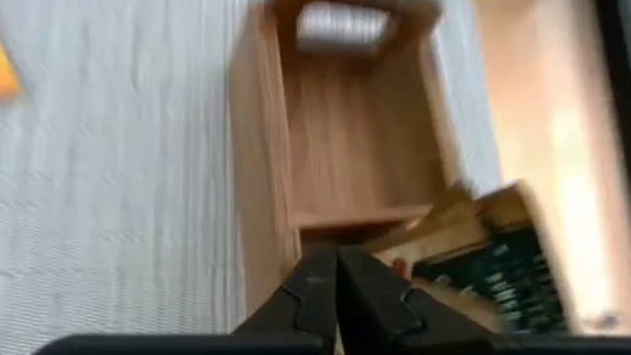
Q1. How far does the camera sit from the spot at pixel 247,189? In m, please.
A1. 0.15 meters

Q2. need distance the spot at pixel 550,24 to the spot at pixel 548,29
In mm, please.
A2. 5 millimeters

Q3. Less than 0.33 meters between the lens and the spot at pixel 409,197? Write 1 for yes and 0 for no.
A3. 1

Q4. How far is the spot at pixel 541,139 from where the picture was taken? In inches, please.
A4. 10 inches

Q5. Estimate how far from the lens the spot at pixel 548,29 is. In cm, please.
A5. 29 centimeters

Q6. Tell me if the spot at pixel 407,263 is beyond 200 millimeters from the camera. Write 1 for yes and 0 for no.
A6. 0

